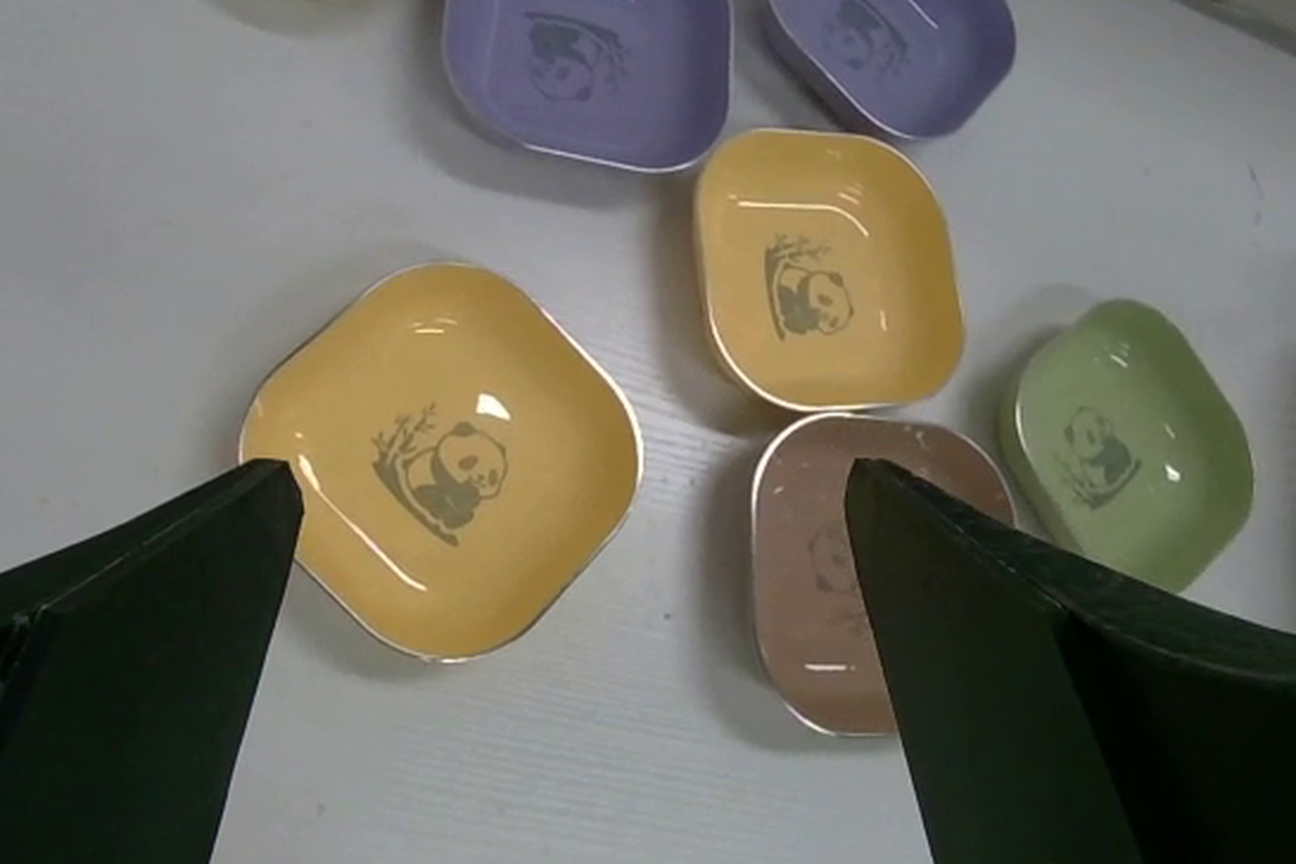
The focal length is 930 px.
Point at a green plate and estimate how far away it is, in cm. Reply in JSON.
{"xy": [1123, 440], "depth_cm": 52.5}
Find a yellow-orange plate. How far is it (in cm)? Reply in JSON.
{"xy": [827, 269], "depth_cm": 49.0}
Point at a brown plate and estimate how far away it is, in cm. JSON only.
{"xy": [817, 646], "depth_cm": 43.8}
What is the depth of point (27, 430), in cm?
35.8
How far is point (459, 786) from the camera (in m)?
0.376
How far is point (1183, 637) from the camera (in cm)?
7.6
